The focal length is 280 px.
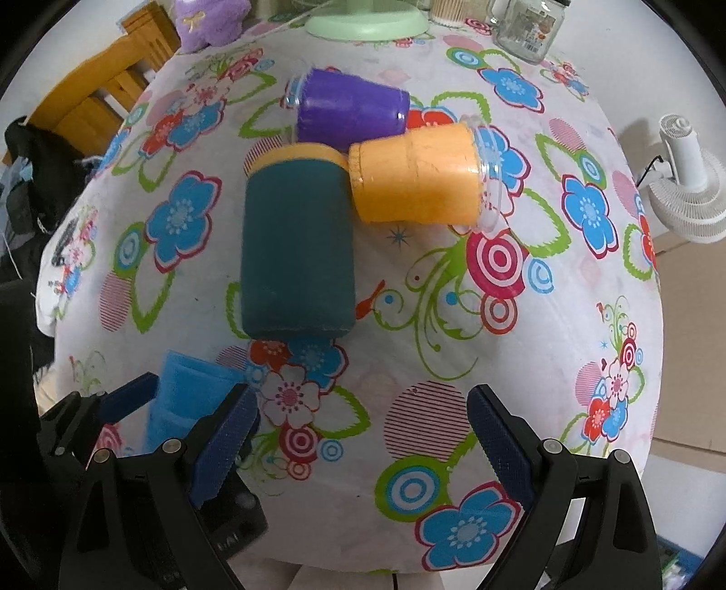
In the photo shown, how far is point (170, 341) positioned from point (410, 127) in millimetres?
266

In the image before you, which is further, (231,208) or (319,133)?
(231,208)

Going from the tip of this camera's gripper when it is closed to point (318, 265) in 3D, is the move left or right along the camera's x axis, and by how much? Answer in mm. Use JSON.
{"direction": "left", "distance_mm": 22}

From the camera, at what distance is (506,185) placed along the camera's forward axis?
0.628ft

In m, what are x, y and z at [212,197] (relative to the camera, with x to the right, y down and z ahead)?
(-0.125, -0.096, 0.199)

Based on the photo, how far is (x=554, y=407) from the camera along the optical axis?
0.166 metres

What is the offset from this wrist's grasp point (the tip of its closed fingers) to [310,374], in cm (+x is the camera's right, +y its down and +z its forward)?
(-3.4, 0.5, 4.8)

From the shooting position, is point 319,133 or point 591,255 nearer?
point 319,133

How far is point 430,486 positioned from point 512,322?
129 mm

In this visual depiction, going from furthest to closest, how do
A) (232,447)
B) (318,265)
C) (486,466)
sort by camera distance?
(486,466)
(318,265)
(232,447)

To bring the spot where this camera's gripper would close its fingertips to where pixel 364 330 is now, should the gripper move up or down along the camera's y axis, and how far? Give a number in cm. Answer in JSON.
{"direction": "up", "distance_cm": 2.4}

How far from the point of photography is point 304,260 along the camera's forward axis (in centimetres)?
13.5

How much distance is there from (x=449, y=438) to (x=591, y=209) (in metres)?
0.245

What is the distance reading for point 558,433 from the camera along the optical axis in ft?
0.535

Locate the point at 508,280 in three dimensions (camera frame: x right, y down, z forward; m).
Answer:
(0.107, -0.022, 0.180)

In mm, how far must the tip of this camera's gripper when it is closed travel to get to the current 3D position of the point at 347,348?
52

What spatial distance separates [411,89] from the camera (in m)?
0.209

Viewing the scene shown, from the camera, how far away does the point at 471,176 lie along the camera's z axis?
0.407 ft

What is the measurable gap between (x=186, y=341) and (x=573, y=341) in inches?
11.84

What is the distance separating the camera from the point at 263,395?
0.575 ft

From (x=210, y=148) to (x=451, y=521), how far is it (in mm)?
382

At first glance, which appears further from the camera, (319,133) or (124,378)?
(124,378)

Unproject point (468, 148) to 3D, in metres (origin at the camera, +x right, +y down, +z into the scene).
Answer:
(0.056, -0.085, 0.120)

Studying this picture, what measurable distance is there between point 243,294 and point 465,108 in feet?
0.842

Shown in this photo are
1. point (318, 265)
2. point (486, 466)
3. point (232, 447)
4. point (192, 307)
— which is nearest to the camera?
point (232, 447)

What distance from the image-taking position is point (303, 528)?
16.1 cm

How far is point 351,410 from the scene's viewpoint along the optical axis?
173 millimetres
